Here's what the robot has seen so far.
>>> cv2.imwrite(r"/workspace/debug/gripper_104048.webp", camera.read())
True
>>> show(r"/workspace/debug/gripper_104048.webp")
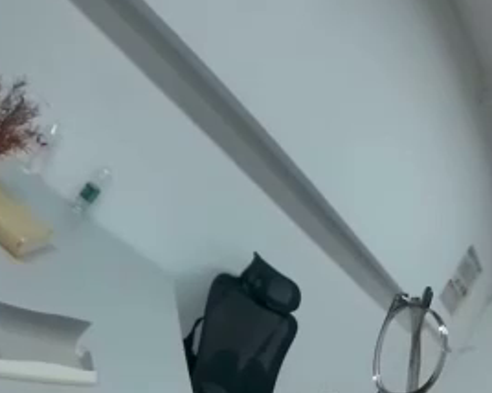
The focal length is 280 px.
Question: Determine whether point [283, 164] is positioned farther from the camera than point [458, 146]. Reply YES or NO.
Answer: NO

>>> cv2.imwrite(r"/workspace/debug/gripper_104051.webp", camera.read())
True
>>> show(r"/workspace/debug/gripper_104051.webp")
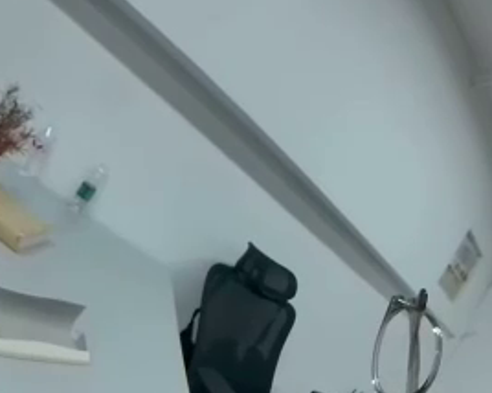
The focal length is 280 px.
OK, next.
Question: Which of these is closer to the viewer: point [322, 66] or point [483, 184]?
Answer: point [322, 66]

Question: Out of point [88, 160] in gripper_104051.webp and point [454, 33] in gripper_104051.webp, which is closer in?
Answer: point [88, 160] in gripper_104051.webp

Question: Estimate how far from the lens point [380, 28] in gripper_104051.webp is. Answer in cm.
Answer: 134cm

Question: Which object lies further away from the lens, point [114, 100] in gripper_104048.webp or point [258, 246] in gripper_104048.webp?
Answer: point [258, 246] in gripper_104048.webp

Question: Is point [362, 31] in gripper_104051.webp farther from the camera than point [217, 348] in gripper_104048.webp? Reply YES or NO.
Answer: YES

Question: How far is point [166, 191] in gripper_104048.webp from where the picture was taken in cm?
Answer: 120cm

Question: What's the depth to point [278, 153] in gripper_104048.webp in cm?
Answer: 126cm

